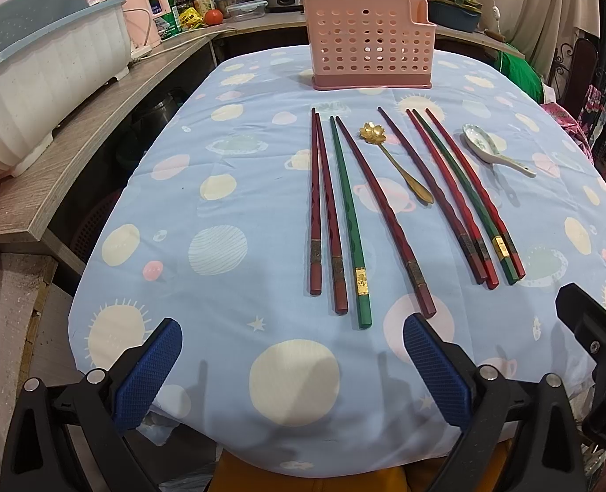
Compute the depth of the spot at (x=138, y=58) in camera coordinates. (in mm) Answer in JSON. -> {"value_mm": 421}
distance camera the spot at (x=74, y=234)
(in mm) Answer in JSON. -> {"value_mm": 467}
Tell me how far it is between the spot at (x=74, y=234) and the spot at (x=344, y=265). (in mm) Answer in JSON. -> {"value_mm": 629}
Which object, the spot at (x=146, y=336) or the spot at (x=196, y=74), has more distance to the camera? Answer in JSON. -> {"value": "spot at (x=196, y=74)"}
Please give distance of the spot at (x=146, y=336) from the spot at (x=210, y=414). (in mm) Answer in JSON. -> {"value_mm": 73}
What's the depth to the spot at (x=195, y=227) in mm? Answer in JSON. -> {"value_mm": 213}
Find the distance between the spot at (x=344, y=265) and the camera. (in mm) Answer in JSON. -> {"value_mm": 182}
